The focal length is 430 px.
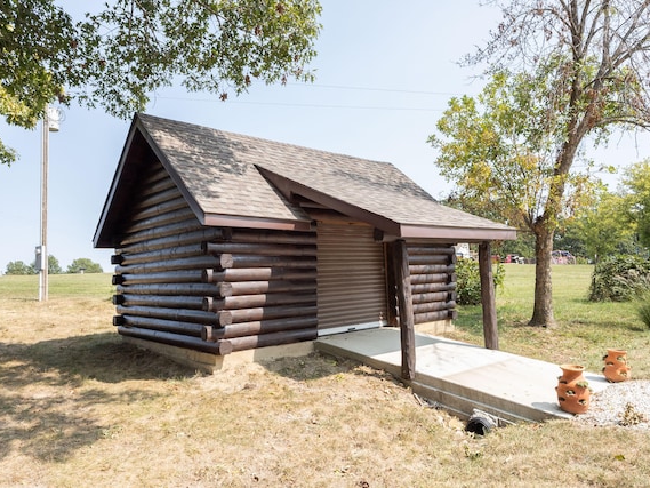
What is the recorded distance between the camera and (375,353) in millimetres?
7899

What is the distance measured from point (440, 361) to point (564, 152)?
8665 millimetres

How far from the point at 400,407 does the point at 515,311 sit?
34.4 feet

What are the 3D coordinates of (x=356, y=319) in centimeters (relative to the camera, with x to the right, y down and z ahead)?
(75, 177, 1018)

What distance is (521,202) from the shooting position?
1223 centimetres

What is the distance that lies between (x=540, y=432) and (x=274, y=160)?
7.59 m

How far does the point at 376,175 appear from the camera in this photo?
12.6m

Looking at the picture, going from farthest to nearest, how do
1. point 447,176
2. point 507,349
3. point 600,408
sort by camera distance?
1. point 447,176
2. point 507,349
3. point 600,408

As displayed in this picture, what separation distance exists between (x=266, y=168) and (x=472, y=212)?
373 inches

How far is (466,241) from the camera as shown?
839 centimetres

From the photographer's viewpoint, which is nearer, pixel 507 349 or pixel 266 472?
pixel 266 472

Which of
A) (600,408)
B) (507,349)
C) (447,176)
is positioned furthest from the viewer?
(447,176)

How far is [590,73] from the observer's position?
1281 cm

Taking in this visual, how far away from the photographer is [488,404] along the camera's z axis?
233 inches

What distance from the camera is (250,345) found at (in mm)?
7635

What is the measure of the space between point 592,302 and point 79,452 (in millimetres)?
17860

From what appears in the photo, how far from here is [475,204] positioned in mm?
13449

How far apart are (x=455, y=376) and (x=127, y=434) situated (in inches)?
182

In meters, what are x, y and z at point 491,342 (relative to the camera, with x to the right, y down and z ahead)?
(3.26, 1.92, 8.51)

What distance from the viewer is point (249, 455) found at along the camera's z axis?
15.5 ft

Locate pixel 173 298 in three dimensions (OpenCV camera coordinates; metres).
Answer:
(-3.00, 1.08, 8.57)

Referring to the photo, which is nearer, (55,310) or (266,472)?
(266,472)
